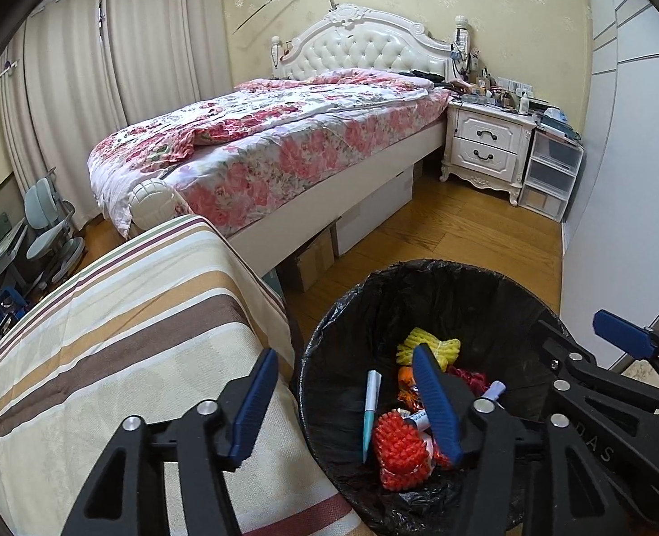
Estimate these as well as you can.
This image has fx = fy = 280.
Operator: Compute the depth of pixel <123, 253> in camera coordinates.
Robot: 0.257 m
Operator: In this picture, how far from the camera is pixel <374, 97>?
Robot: 0.919 m
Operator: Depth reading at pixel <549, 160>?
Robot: 1.131 m
